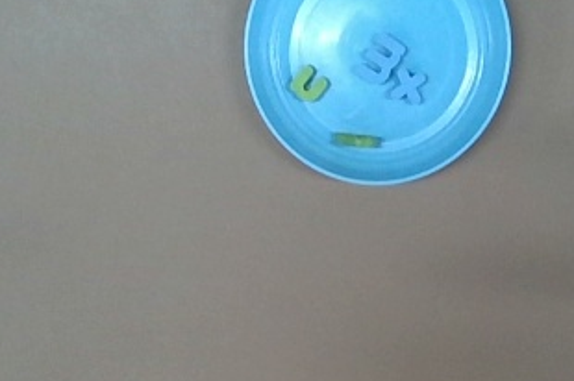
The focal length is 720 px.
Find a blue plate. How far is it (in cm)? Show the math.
Pixel: (378, 32)
Endpoints: (245, 47), (510, 47)
Size in pixels = 510 - 245 = 265 px
True size ~ 19.8 cm
Depth = focal length * true size / size in pixels = 720 * 19.8 / 265 = 53.8 cm
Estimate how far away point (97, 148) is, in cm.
58.8
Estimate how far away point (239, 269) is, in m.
0.611
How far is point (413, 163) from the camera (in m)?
0.564
